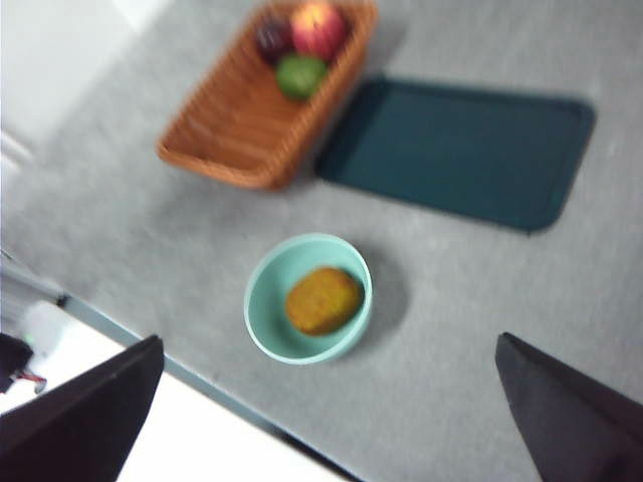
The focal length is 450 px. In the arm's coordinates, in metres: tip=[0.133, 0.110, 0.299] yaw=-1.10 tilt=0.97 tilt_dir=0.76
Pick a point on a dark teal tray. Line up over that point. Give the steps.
Dark teal tray: at (489, 156)
Spot straight below the gripper: (468, 457)
Gap right in the image ≈ 0.062 m
Gap up in the image ≈ 0.276 m
Image right, in the arm's axes = (cos(yaw), sin(yaw)) = (cos(-1.10), sin(-1.10)) = (0.454, -0.891)
Image up, in the arm's axes = (-sin(yaw), cos(yaw)) = (0.891, 0.454)
Move = gap right × image right + gap up × image up = 0.062 × (0.454, -0.891) + 0.276 × (0.891, 0.454) = (0.274, 0.070) m
New position = tip + move = (0.133, 0.110) + (0.274, 0.070) = (0.407, 0.180) m
Length of the move = √(0.274² + 0.070²) = 0.283 m
Lined up before moving (within 0.02 m)? 0.283 ≥ 0.02, so no
